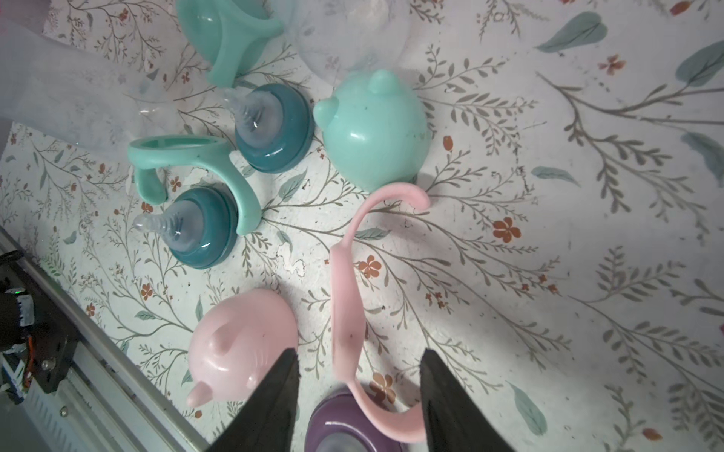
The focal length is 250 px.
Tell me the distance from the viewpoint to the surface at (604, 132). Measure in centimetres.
around 14.1 cm
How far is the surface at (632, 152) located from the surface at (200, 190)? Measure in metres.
around 0.294 m
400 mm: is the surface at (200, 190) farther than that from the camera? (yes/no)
no
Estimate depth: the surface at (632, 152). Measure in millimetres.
around 136 mm
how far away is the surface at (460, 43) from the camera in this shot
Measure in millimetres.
around 171 mm
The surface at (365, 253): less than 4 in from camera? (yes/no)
no
